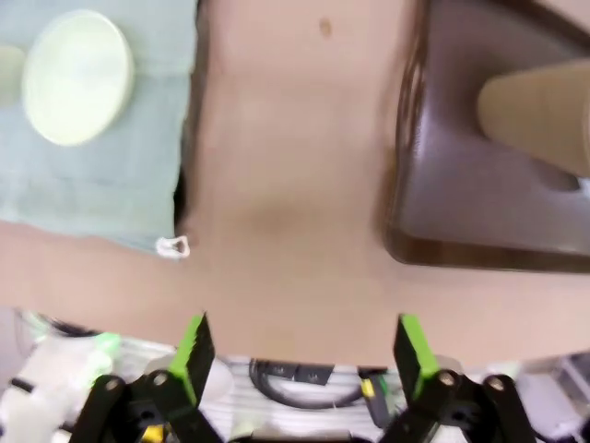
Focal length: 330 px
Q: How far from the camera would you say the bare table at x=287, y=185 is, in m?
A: 0.304 m.
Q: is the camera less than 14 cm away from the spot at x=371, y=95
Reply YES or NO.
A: NO
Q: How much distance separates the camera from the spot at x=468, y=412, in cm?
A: About 8.8 cm.
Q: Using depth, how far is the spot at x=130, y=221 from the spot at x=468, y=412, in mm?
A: The distance is about 296 mm.
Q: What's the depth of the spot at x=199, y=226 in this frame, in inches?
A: The spot at x=199, y=226 sits about 12.5 in away.
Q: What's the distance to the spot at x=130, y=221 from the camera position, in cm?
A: 28.5 cm from the camera.
